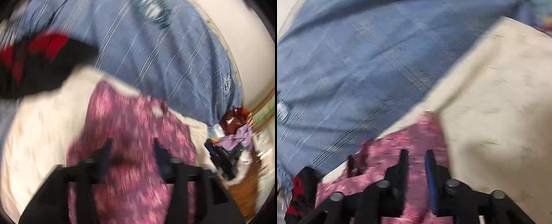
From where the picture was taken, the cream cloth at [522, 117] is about 14.4 centimeters away.
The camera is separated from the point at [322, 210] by 5.3 centimeters.
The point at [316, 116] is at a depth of 34.3 centimeters.
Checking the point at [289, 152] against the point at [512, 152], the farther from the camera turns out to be the point at [289, 152].
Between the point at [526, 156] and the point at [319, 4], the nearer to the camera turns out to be the point at [526, 156].
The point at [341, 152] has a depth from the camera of 37.7 centimeters.
